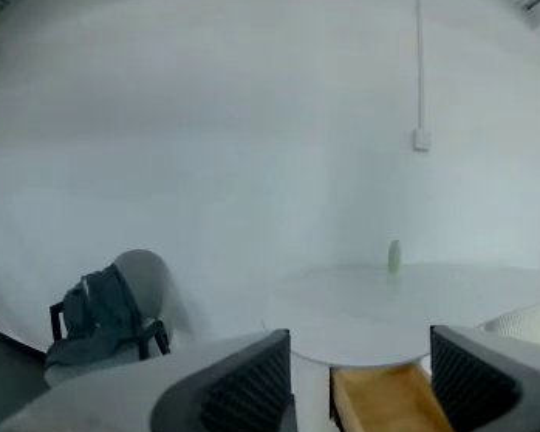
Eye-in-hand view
What's the depth to the small bottle in centimeters?
80.2 centimetres
From where this photo was taken, how far away is the surface at (277, 85) in centimeters?
89.3 centimetres
I want to know how far the drawer is from the camera. Measure in centimeters.
40.5 centimetres
I'd like the distance from the camera to the surface at (143, 239). Measure in centimeters.
100.9 centimetres
